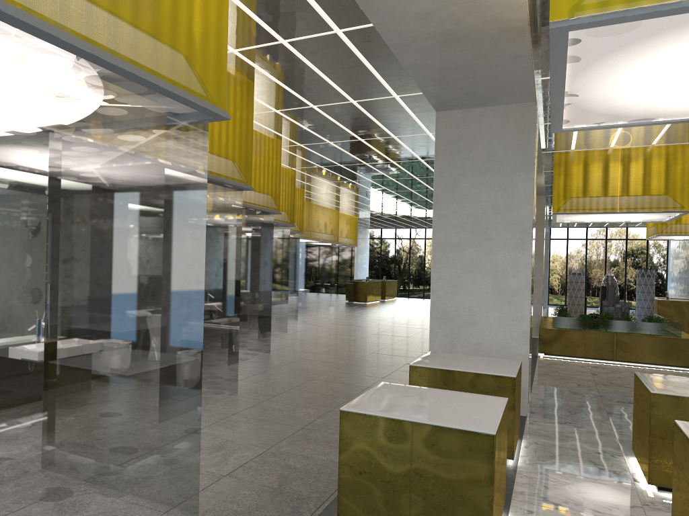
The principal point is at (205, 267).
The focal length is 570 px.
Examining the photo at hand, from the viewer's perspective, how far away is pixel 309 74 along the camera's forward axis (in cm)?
1034

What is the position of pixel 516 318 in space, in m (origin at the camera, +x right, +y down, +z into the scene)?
(5.35, 0.90, 9.87)

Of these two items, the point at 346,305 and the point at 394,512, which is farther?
the point at 346,305

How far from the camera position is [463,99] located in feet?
31.9

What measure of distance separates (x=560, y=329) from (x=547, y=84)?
8907 millimetres

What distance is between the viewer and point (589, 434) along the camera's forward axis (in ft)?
28.8

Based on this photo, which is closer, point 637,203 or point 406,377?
point 406,377

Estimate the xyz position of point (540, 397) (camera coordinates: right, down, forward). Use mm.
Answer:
(6592, 2574, 11294)

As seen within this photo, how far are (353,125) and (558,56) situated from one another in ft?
32.0

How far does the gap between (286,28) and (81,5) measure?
5.20 meters

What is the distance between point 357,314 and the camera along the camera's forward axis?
30.2 metres

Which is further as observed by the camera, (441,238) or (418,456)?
(441,238)

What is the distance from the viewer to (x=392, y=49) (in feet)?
25.0

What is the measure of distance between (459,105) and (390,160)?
8.50 m

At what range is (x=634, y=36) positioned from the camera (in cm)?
407

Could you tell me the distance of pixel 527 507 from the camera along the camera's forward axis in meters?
5.98

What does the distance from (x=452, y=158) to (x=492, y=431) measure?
6998 mm

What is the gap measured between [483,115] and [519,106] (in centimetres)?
56

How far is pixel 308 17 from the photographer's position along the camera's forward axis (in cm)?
796

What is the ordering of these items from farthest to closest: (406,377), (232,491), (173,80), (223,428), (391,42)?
(406,377) > (223,428) > (391,42) > (232,491) > (173,80)

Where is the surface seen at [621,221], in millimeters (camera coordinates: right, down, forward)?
(13084, -1427, 18036)

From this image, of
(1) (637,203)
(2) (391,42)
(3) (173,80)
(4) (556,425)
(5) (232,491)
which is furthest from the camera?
(1) (637,203)

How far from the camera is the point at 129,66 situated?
4.27 m
